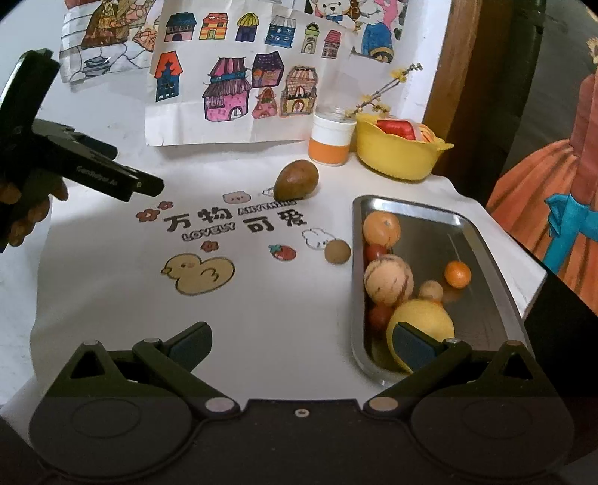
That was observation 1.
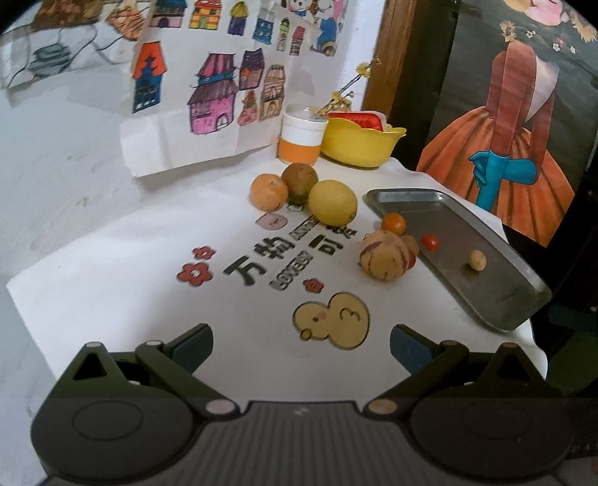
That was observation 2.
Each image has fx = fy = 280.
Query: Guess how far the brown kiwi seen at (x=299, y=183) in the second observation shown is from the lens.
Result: 34.2 cm.
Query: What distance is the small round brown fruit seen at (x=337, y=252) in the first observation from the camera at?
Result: 29.5 cm.
